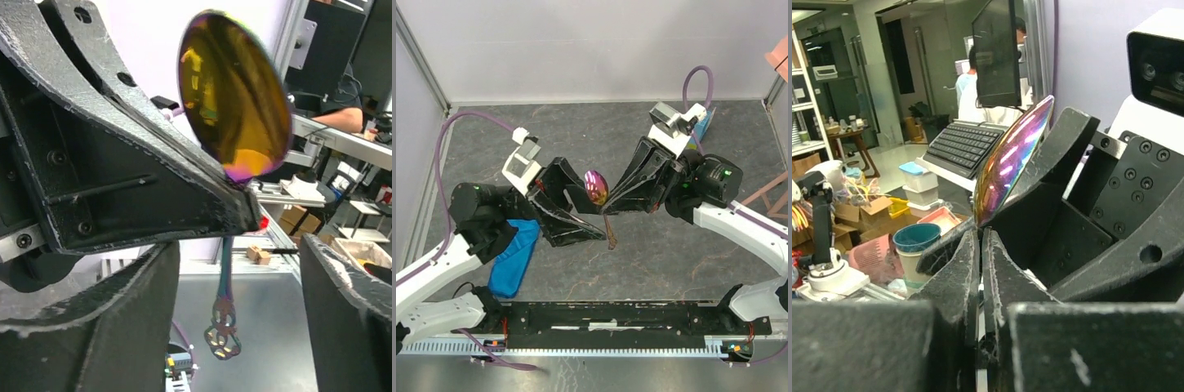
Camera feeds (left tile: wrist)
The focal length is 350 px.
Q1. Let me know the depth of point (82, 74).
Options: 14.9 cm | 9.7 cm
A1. 14.9 cm

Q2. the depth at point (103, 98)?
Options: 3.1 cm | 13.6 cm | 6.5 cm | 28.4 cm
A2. 13.6 cm

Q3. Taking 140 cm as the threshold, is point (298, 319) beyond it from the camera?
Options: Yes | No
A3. No

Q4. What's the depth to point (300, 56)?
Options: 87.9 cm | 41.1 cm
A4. 87.9 cm

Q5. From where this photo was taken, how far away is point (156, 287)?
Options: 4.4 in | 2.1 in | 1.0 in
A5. 4.4 in

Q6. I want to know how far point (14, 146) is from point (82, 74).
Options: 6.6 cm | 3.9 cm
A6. 3.9 cm

